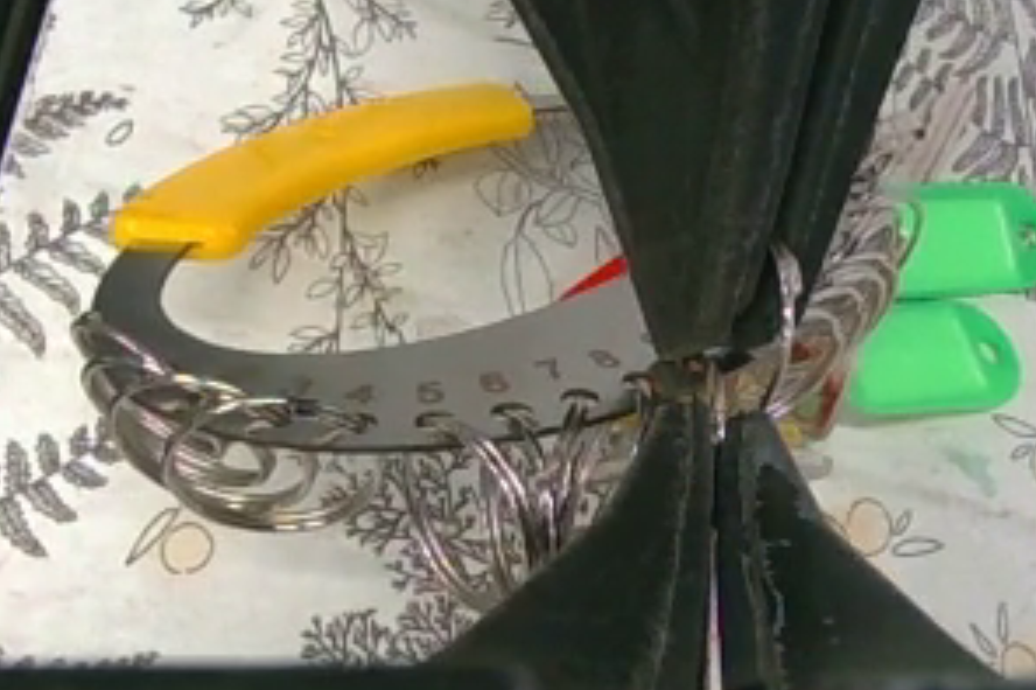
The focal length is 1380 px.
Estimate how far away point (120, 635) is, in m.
0.192
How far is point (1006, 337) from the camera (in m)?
0.248
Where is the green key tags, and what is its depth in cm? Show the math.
Pixel: (974, 243)
Edges: (978, 183), (978, 295)
Size in pixels = 295 − 183 = 112 px
True size ≈ 1.9 cm
Depth = focal length × true size ÷ size in pixels = 1380 × 1.9 ÷ 112 = 23.4 cm
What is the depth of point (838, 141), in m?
0.145
